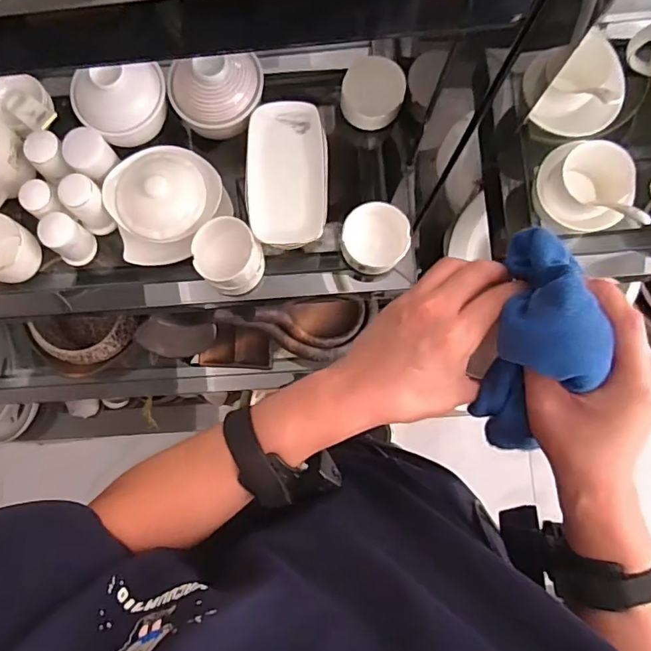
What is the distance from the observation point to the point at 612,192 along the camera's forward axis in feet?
1.921

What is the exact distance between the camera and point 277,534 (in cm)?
35.0

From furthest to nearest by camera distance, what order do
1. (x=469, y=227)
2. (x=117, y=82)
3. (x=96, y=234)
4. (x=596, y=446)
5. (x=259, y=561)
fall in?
1. (x=469, y=227)
2. (x=96, y=234)
3. (x=117, y=82)
4. (x=596, y=446)
5. (x=259, y=561)

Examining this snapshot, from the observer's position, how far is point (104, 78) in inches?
20.64

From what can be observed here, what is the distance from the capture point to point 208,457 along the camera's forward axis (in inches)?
14.08

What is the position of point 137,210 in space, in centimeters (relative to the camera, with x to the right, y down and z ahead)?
(-21.2, -12.9, 54.2)

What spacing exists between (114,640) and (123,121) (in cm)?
51.3

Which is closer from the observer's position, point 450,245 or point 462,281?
point 462,281

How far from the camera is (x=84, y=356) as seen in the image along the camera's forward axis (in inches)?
32.38

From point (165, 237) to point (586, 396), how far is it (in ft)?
1.438

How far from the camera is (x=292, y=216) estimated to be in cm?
54.5

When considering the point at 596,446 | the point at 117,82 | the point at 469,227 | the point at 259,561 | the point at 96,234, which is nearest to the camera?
the point at 259,561

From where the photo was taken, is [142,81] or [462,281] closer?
[462,281]

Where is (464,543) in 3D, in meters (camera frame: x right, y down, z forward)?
(0.096, 0.154, 0.362)

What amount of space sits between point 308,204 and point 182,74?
0.668ft

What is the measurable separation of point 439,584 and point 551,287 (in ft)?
0.643

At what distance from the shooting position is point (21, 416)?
132.0 centimetres

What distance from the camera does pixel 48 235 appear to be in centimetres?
53.4

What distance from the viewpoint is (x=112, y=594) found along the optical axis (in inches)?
10.32

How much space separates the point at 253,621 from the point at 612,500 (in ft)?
0.859

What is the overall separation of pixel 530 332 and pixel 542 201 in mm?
313

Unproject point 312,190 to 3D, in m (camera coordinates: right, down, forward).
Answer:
(-0.016, -0.146, 0.550)

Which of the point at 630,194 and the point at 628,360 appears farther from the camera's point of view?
the point at 630,194
